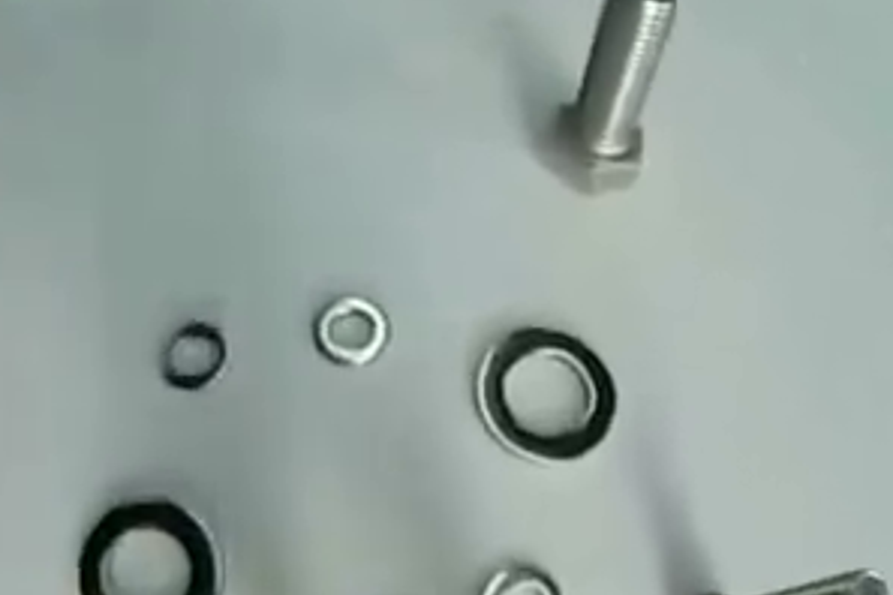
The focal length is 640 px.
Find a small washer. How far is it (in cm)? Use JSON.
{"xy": [344, 347], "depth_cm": 15.8}
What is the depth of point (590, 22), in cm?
21.9
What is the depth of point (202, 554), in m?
0.136
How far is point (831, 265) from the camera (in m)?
0.164
